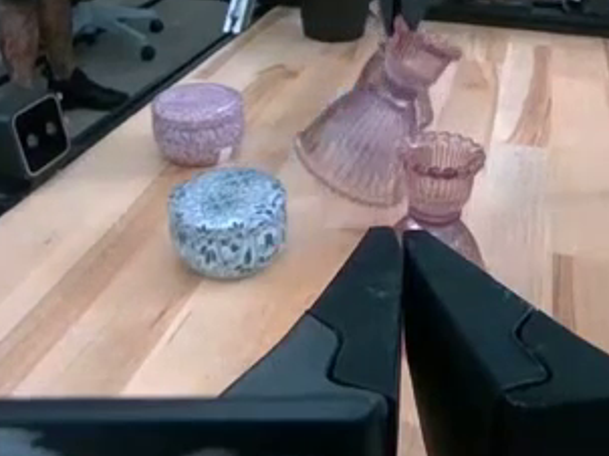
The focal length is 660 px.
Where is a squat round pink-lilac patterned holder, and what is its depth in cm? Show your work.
Position in the image: (198, 111)
Edge pixels: (154, 125), (242, 125)
Size in the image = 242 - 154 = 88 px
Actual size ≈ 5.8 cm
Depth = focal length × actual size / size in the image = 660 × 5.8 / 88 = 43.5 cm
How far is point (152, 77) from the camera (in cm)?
278.5
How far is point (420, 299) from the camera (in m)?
0.09
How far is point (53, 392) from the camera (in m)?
0.28
